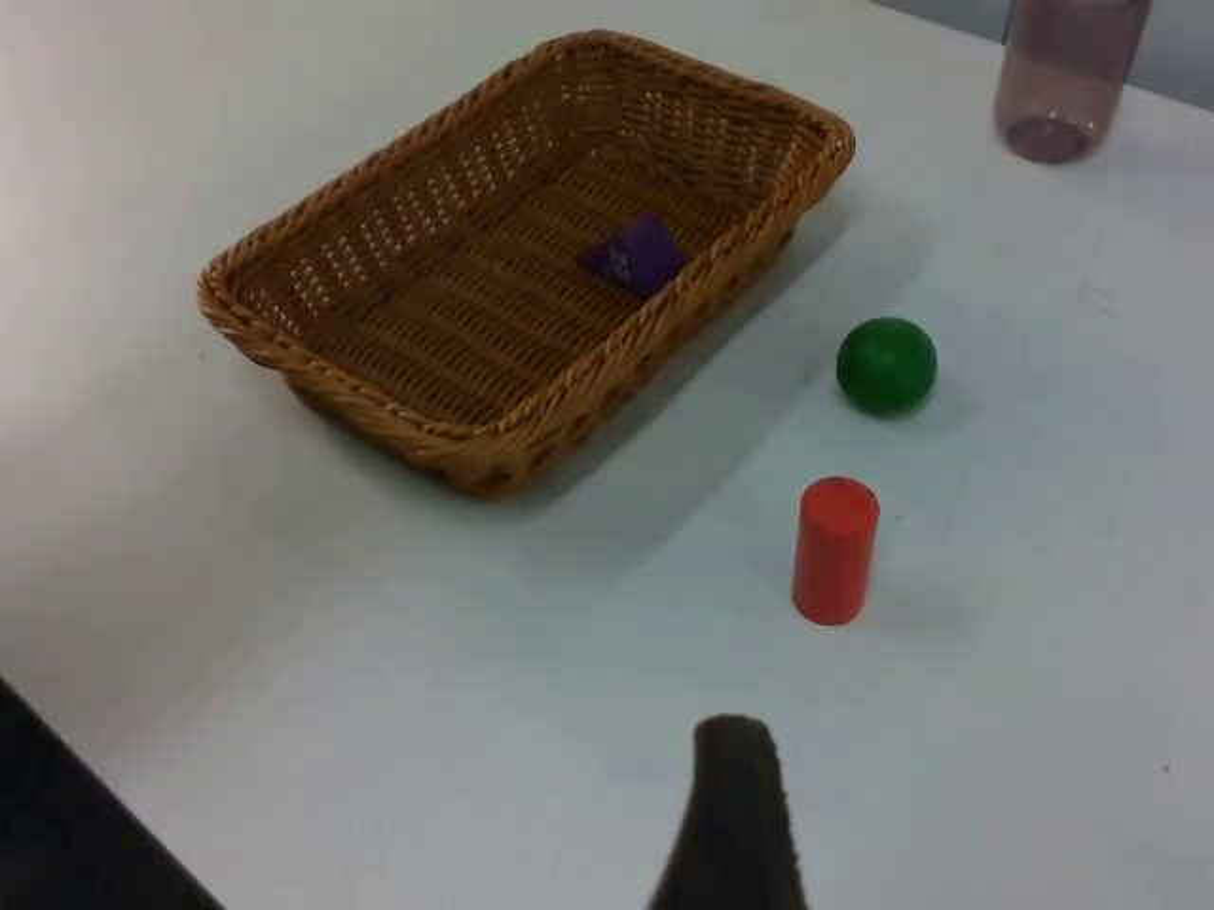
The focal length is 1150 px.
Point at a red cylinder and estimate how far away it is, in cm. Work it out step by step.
Pixel: (835, 550)
Endpoints: (797, 547), (872, 556)
Span in the image = sqrt((872 - 797)**2 + (556 - 547)**2) = 76 px
Actual span ~ 2.8 cm
Depth = focal length * actual span / span in the image = 1150 * 2.8 / 76 = 42.4 cm
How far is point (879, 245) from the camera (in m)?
0.619
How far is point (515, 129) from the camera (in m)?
0.646
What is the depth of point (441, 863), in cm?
40.6
